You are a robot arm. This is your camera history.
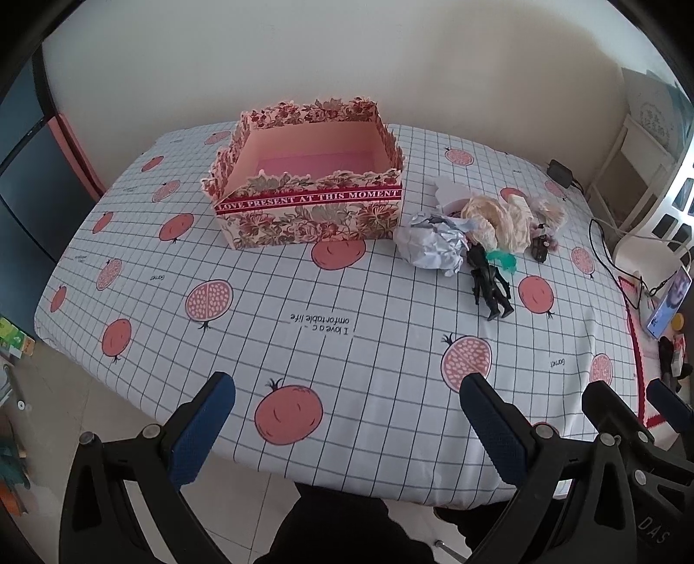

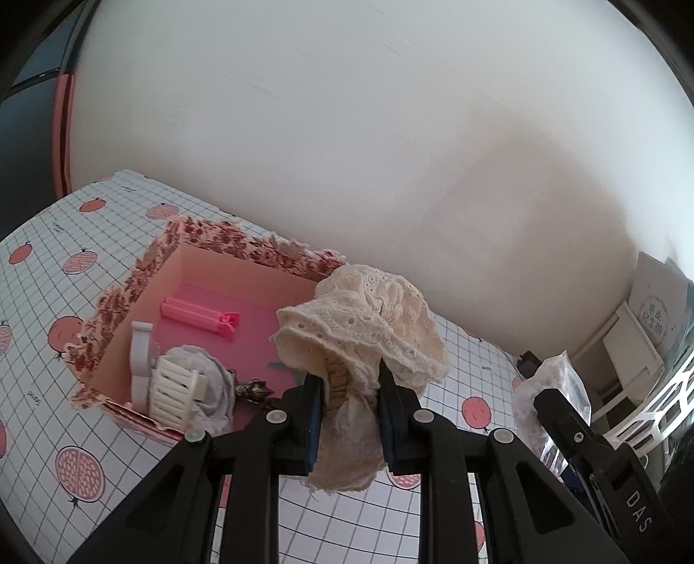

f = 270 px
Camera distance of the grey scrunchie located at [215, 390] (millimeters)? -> 199mm.
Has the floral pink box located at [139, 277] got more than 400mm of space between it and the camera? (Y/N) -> N.
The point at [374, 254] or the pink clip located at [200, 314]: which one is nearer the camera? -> The pink clip located at [200, 314].
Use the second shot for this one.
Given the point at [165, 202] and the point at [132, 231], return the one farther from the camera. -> The point at [165, 202].
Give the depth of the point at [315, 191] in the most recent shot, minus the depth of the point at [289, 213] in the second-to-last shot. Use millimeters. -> 209mm.
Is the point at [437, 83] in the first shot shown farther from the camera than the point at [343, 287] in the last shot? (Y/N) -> Y.
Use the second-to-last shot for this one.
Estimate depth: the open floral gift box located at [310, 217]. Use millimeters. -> 310mm.
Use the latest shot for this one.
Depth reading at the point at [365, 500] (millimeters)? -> 231mm.
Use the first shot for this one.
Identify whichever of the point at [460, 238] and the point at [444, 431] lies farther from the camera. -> The point at [460, 238].
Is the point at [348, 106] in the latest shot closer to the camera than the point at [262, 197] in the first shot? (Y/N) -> N.
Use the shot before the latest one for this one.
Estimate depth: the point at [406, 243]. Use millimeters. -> 305mm.
